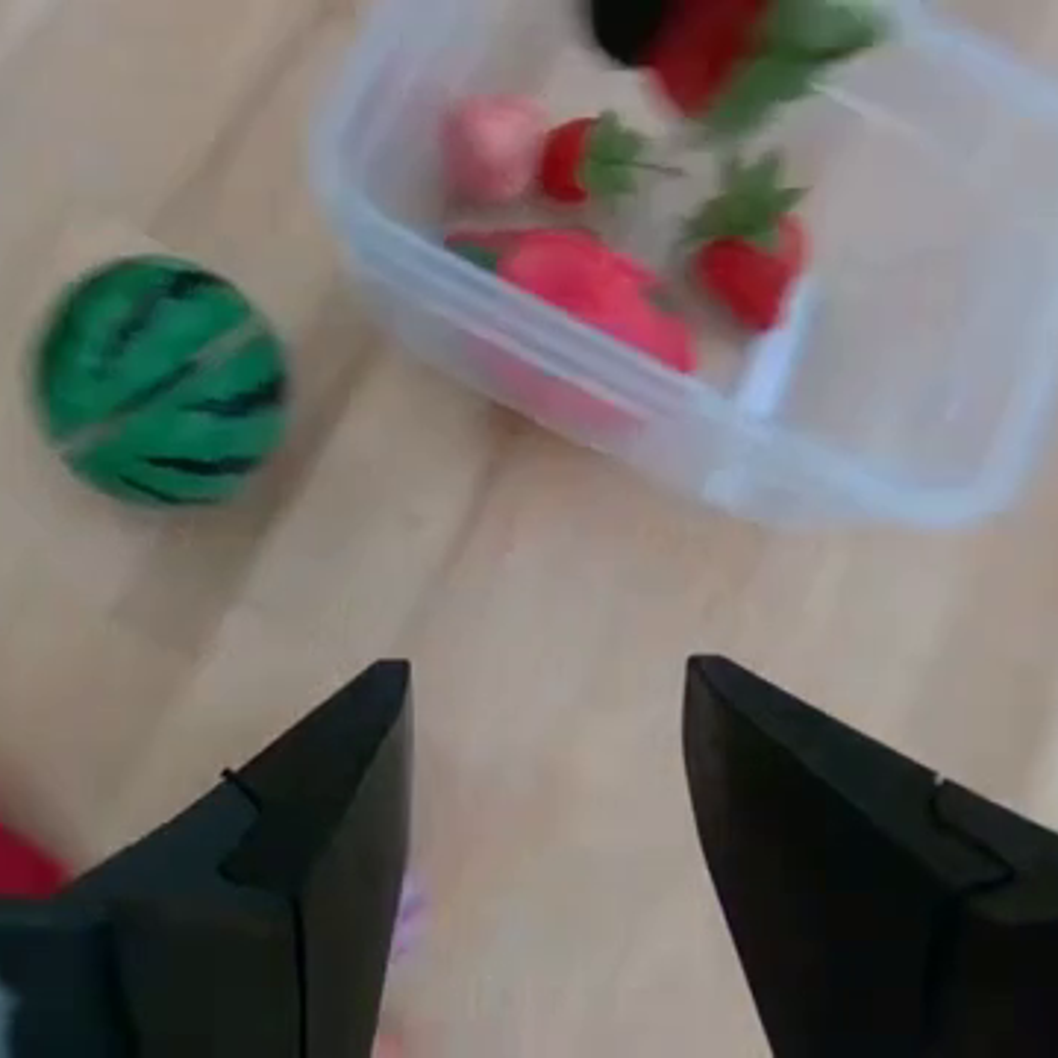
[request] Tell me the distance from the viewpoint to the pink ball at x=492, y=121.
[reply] 264 mm.
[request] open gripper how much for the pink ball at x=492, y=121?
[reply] 28 mm.
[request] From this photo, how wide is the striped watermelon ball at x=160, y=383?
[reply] 55 mm.
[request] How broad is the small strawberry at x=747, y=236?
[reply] 35 mm.
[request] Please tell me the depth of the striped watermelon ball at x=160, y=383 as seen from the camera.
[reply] 209 mm.
